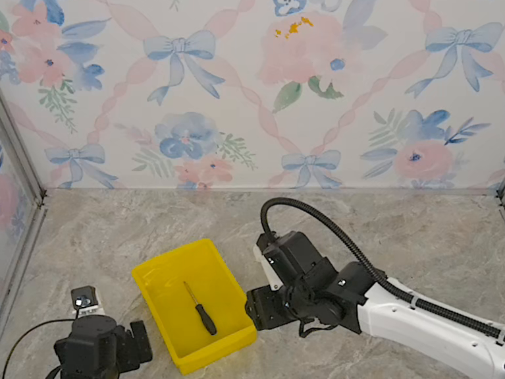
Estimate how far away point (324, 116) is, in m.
1.10
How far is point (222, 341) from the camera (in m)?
0.91
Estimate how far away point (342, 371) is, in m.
0.93
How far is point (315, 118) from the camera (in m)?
1.10
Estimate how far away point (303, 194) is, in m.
1.22
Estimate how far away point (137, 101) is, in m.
1.07
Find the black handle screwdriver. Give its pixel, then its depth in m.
(209, 323), 0.977 m
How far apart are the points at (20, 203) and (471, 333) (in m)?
1.07
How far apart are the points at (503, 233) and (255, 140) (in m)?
0.62
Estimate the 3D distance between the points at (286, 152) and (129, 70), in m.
0.40
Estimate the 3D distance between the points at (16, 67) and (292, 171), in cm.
64.8
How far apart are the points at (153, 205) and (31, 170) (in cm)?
30.8
